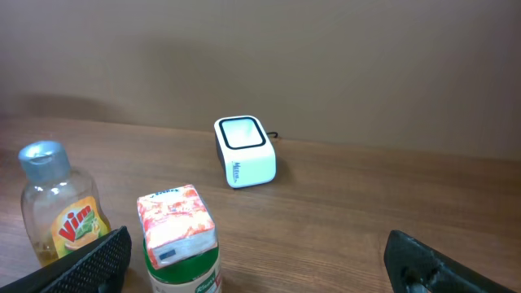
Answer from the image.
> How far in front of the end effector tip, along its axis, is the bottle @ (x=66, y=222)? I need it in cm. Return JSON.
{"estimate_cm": 10.9}
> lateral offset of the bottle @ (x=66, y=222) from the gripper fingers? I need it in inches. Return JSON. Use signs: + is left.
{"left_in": 6.7}
